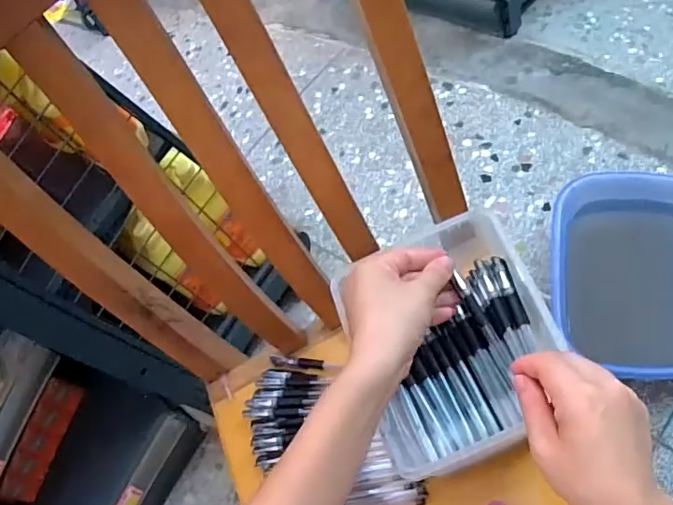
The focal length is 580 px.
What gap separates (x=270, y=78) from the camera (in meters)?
0.40

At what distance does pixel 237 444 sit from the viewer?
560 mm

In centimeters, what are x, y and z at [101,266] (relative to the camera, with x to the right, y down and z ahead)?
(-21.1, 0.3, 48.3)

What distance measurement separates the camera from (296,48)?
1464 mm

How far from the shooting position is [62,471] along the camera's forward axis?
96.1 centimetres

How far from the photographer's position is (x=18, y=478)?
0.87 metres

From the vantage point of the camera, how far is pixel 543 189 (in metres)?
1.02

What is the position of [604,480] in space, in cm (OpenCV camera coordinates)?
(15.0, 12.7, 28.1)

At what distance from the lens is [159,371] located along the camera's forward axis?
802mm

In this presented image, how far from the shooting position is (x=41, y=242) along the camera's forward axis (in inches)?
16.88

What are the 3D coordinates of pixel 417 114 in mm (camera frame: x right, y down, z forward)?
(63, -116, 470)

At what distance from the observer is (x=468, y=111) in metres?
1.17

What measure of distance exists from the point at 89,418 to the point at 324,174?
0.80 metres
